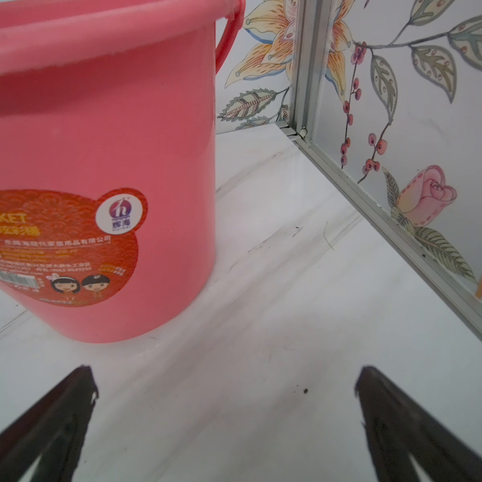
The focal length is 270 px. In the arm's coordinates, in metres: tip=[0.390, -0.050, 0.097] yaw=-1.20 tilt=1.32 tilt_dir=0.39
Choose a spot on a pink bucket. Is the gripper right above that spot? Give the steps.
Pink bucket: at (31, 114)
Spot straight below the gripper: (235, 451)
Gap right in the picture ≈ -0.055 m
Gap up in the picture ≈ 0.047 m
Picture right, in the arm's axes = (cos(yaw), sin(yaw)) = (cos(-1.20), sin(-1.20)) = (0.362, -0.932)
Picture up, in the arm's axes = (-sin(yaw), cos(yaw)) = (0.932, 0.362)
Move = gap right × picture right + gap up × picture up = -0.055 × (0.362, -0.932) + 0.047 × (0.932, 0.362) = (0.024, 0.068) m
Goal = tip + move = (0.390, -0.050) + (0.024, 0.068) = (0.414, 0.018) m
Length of the move = √(0.024² + 0.068²) = 0.072 m
Lined up (within 0.02 m)? 0.072 ≥ 0.02, so no
